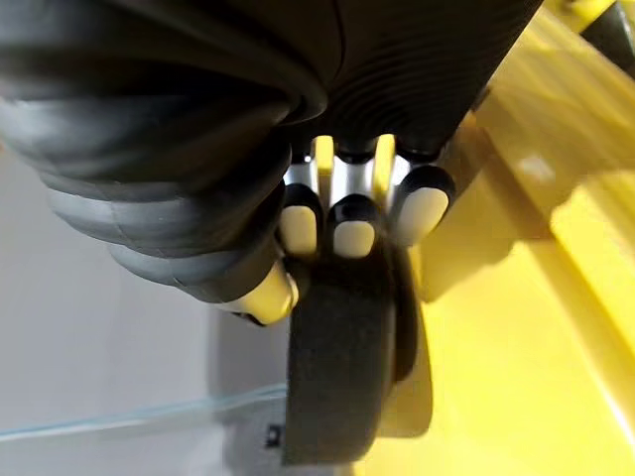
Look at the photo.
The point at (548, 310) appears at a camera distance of 10cm.
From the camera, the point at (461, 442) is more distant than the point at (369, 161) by 2cm.
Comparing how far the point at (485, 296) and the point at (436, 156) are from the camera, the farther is the point at (485, 296).
